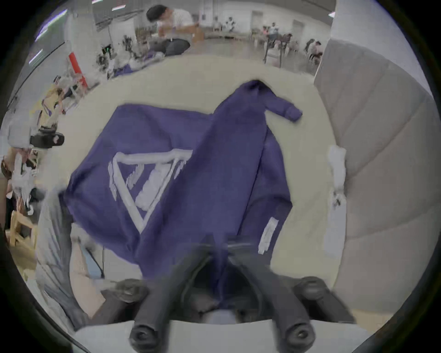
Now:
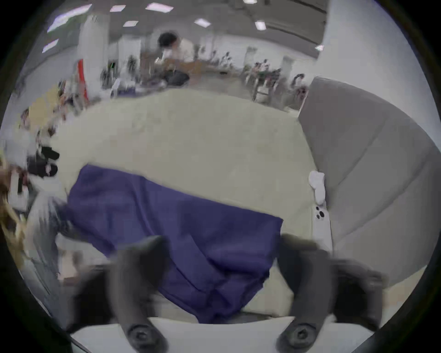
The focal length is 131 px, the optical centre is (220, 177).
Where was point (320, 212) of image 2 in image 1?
[336, 199]
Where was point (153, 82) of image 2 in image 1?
[148, 56]
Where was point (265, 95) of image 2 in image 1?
[276, 57]
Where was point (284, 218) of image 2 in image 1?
[294, 204]
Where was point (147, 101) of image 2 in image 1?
[143, 75]
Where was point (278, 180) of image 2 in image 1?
[293, 157]
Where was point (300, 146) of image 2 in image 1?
[318, 115]
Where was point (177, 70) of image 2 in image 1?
[175, 38]
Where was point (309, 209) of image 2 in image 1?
[326, 194]
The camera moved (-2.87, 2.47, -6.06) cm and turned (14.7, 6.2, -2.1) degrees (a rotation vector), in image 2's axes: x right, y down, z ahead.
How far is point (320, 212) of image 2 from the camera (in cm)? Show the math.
In image 1: (336, 199)
Lens distortion: too large to triangulate
Depth ≈ 30.9 cm
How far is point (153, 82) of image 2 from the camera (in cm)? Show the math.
In image 1: (148, 56)
Lens distortion: too large to triangulate
Depth ≈ 91.0 cm
